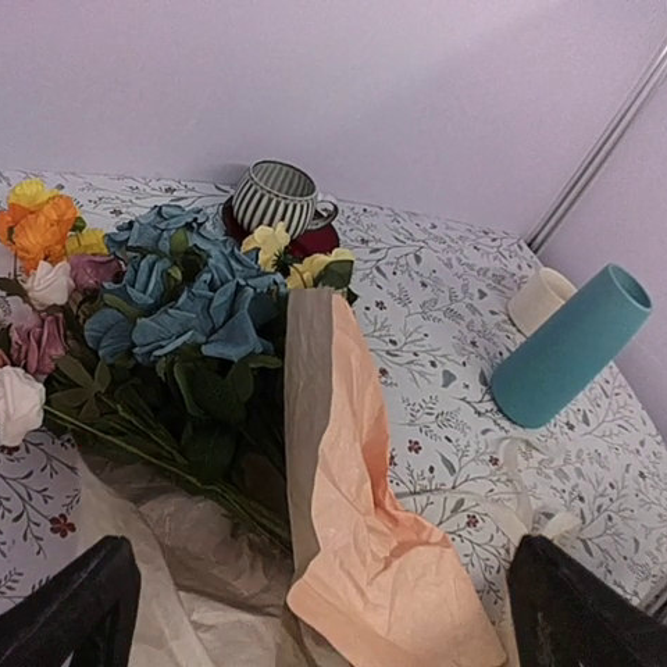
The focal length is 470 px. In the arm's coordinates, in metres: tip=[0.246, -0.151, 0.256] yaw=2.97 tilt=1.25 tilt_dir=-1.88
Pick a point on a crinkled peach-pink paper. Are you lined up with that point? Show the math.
Crinkled peach-pink paper: at (384, 587)
Where the gripper would land if lowered vertically: (181, 646)
Gap right in the image: about 0.127 m
Gap up in the image: about 0.048 m
Image right, in the arm's axes = (cos(yaw), sin(yaw)) = (cos(2.97), sin(2.97)) = (-0.985, 0.171)
Image up, in the arm's axes = (-sin(yaw), cos(yaw)) = (-0.171, -0.985)
Move = gap right * image right + gap up * image up = 0.127 * (-0.985, 0.171) + 0.048 * (-0.171, -0.985) = (-0.133, -0.026) m
New position = tip + move = (0.246, -0.151) + (-0.133, -0.026) = (0.113, -0.177) m
Length of the move = sqrt((-0.133)^2 + (-0.026)^2) = 0.136 m
Lined up (within 0.02 m)? 0.136 >= 0.02, so no
